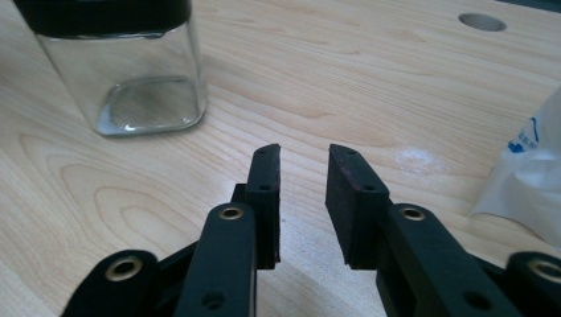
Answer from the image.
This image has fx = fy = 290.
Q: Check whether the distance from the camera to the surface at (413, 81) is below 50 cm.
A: Yes
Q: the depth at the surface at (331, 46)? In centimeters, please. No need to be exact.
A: Estimated at 27 cm.
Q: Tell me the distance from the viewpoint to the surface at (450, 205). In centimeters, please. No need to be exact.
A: Its depth is about 15 cm.
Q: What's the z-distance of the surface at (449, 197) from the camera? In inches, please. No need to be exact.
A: The depth is 6 in.
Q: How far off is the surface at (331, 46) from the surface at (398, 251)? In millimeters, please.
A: Approximately 242 mm.
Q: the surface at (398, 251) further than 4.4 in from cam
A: No
